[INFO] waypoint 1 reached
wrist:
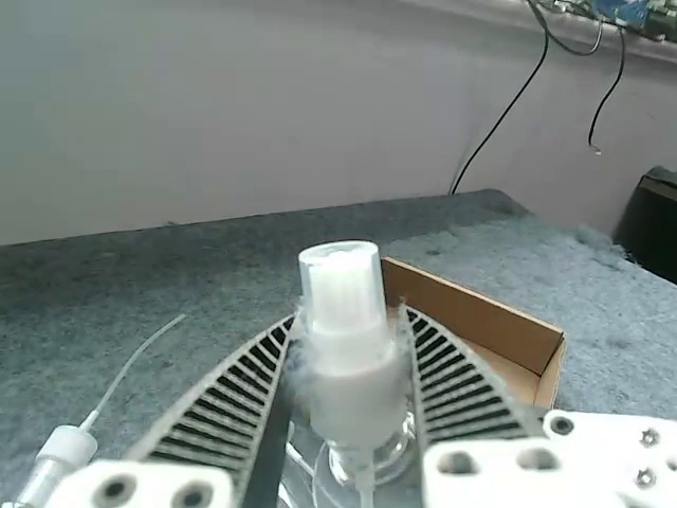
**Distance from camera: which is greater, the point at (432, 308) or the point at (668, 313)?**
the point at (668, 313)

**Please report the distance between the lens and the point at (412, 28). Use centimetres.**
52.7cm

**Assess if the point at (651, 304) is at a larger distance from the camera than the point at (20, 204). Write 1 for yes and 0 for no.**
1

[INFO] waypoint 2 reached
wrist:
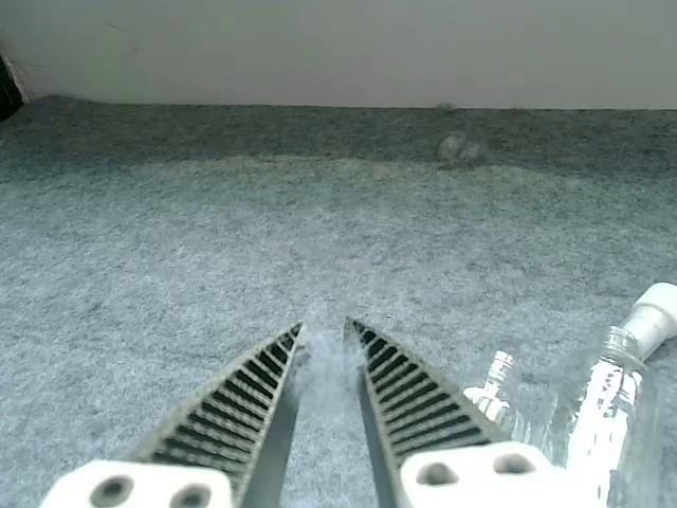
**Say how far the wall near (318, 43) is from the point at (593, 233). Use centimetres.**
28.0cm

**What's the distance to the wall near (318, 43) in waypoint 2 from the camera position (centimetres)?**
42.8cm

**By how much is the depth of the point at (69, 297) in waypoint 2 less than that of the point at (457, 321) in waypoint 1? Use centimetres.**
9.5cm

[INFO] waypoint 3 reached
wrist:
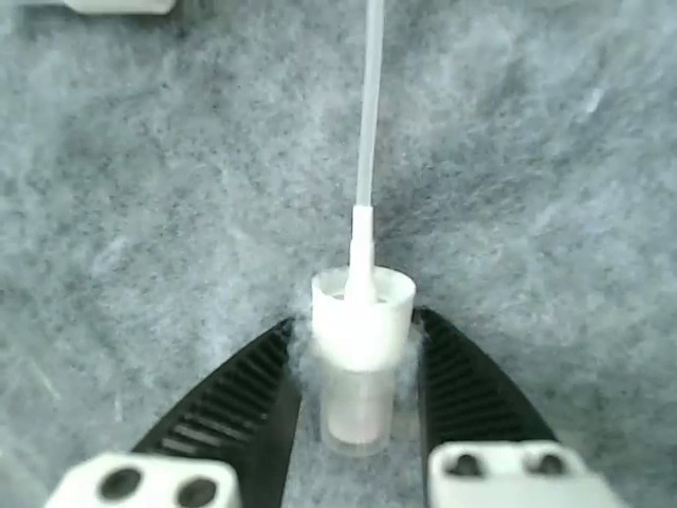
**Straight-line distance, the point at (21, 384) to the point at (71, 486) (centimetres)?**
7.7cm

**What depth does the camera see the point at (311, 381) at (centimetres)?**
11.3cm

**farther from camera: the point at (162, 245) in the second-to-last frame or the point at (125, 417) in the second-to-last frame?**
the point at (162, 245) in the second-to-last frame

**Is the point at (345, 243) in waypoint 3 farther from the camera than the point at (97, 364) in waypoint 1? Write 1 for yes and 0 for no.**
0

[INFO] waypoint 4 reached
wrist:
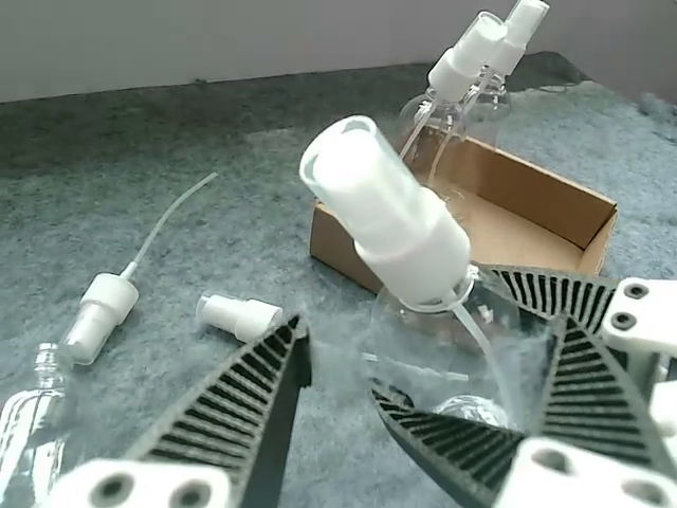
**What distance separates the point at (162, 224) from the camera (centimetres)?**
30.6cm

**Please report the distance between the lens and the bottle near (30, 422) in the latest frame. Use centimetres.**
19.6cm

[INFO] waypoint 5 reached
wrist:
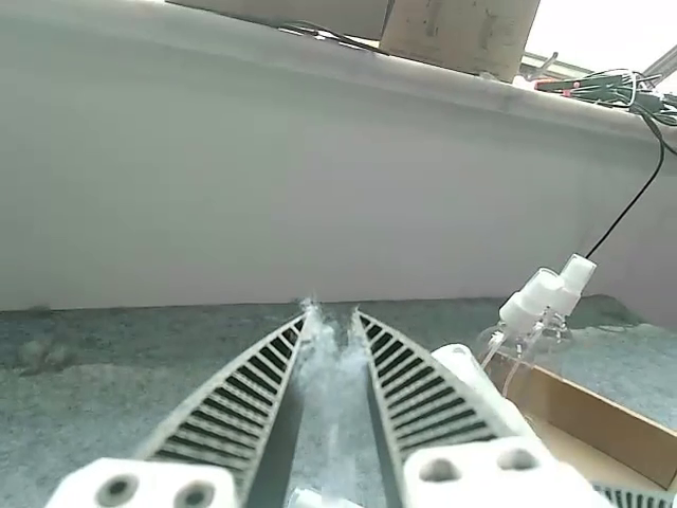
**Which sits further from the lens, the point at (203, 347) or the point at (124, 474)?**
the point at (203, 347)

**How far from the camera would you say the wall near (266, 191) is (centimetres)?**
47.7cm

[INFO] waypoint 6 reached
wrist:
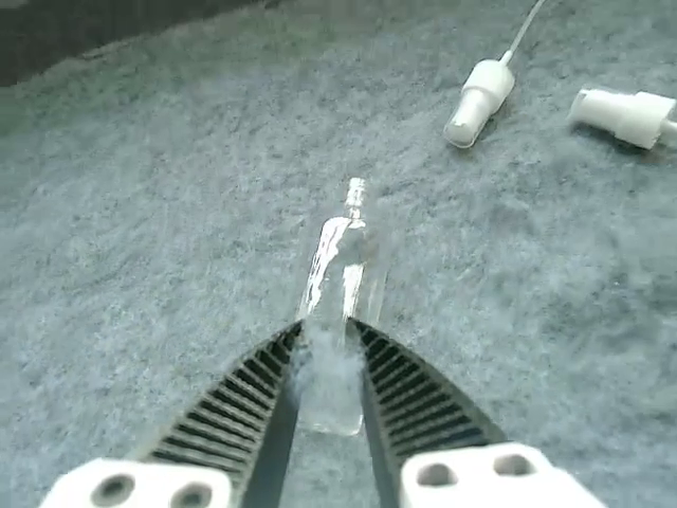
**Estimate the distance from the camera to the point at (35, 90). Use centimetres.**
36.2cm

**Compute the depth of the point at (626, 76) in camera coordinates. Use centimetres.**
25.1cm

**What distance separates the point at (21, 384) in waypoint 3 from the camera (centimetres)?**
13.2cm

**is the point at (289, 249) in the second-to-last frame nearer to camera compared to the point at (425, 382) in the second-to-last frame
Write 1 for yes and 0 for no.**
0

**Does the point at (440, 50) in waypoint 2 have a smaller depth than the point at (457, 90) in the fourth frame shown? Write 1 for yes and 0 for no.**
0

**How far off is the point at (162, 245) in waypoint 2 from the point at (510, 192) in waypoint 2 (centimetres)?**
24.5cm

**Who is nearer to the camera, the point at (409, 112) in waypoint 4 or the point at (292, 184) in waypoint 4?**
the point at (409, 112) in waypoint 4

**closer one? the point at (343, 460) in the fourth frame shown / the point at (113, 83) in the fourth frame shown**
the point at (343, 460) in the fourth frame shown

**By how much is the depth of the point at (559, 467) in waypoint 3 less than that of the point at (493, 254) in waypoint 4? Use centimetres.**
26.0cm

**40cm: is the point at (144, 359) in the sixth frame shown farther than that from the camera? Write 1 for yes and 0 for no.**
0

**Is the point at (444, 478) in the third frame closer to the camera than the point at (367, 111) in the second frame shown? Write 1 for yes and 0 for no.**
1

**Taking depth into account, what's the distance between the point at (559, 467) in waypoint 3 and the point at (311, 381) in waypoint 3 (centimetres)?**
5.7cm

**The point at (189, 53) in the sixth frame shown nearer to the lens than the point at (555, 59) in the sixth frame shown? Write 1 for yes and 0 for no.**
0

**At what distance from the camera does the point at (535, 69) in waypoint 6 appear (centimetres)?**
26.6cm

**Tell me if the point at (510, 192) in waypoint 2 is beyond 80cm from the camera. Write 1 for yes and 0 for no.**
0

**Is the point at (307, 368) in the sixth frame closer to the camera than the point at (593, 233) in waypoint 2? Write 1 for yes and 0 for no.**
1

